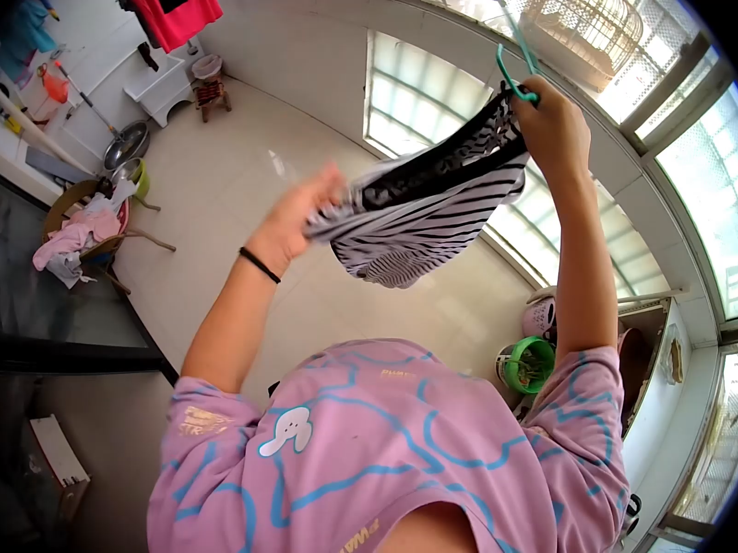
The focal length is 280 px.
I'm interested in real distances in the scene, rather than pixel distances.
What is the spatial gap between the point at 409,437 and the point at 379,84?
1384mm

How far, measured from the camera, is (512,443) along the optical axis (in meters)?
0.19

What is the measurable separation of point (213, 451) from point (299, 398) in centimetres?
10.2

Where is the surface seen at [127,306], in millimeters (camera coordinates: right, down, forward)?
(-1328, 156, 1135)

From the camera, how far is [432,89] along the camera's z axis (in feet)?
3.23

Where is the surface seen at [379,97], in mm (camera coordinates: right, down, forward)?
(67, -893, 1205)

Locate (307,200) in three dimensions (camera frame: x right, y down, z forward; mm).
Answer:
(-73, -91, 324)

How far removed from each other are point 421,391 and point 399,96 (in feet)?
4.25

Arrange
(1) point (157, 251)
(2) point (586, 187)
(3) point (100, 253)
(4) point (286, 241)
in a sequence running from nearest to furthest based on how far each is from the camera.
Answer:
(2) point (586, 187) < (4) point (286, 241) < (3) point (100, 253) < (1) point (157, 251)

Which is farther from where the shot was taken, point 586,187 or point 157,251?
point 157,251

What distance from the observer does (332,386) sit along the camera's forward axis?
0.27m

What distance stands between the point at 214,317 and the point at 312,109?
5.335ft

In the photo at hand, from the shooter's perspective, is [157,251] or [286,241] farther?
[157,251]

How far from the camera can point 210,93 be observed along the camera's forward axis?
1.38m

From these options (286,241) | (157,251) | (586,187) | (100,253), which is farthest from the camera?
(157,251)

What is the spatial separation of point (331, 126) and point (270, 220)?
1.50 metres

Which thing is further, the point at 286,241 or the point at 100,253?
the point at 100,253

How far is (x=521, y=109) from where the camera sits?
0.22m

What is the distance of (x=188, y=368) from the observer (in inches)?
10.52

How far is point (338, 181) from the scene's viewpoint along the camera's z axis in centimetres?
34.9

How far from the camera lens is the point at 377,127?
1401 mm

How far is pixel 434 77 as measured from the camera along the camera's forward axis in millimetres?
926

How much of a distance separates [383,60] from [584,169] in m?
1.14
